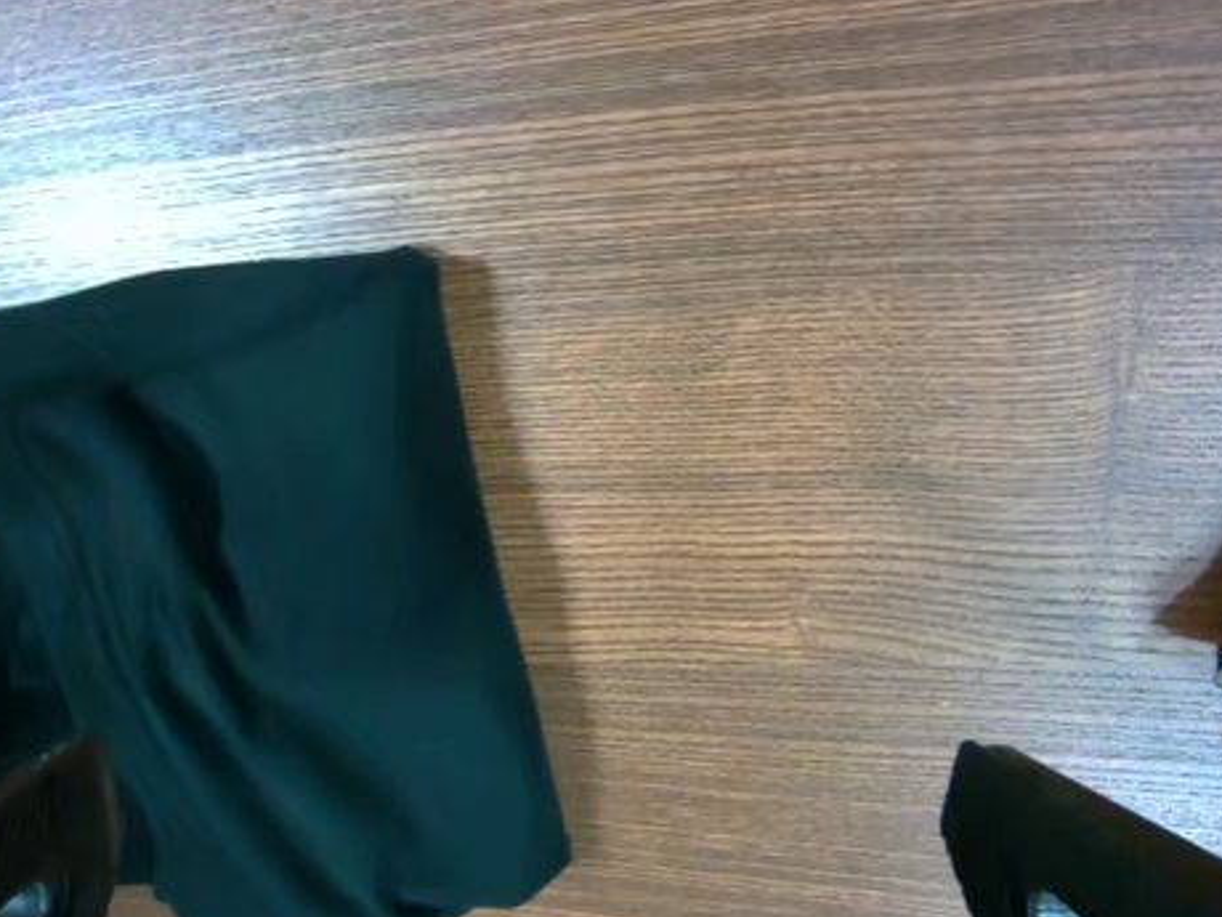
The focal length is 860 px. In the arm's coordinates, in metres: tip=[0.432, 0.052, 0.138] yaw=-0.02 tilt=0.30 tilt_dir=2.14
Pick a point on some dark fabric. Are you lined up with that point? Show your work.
Dark fabric: at (96, 511)
Going straight down, the gripper lands at: (645, 498)
Error right in the image ≈ -0.167 m
Error up in the image ≈ -0.010 m
Image right, in the arm's axes = (cos(yaw), sin(yaw)) = (cos(-0.02), sin(-0.02)) = (1.000, -0.020)
Image up, in the arm's axes = (-sin(yaw), cos(yaw)) = (0.020, 1.000)
Move = error right × image right + error up × image up = -0.167 × (1.000, -0.020) + (-0.010) × (0.020, 1.000) = (-0.167, -0.007) m
Goal = tip + move = (0.432, 0.052) + (-0.167, -0.007) = (0.265, 0.045) m
Length of the move = √((-0.167)² + (-0.007)²) = 0.167 m
Lined up (within 0.02 m)? 0.167 ≥ 0.02, so no
